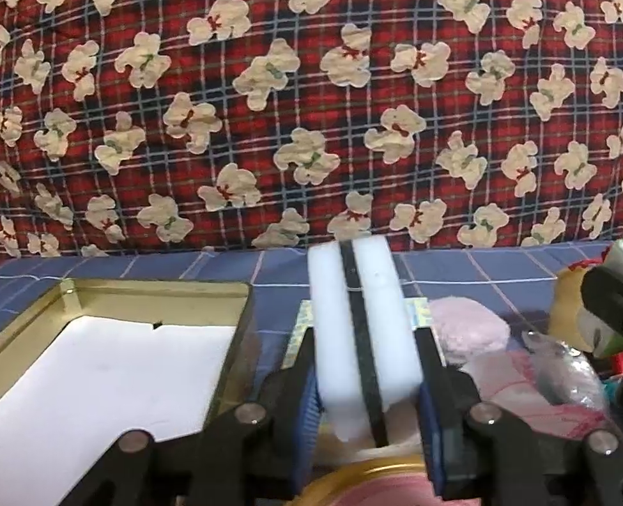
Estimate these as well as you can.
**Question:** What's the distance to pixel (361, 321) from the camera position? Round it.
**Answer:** It's about 11 cm away.

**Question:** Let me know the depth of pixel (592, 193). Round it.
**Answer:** Around 47 cm.

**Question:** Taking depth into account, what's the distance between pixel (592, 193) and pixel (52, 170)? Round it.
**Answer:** It's about 78 cm.

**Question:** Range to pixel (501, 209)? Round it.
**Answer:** 49 cm or so.

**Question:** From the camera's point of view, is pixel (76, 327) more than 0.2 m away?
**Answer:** yes

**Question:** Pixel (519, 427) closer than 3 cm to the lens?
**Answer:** no

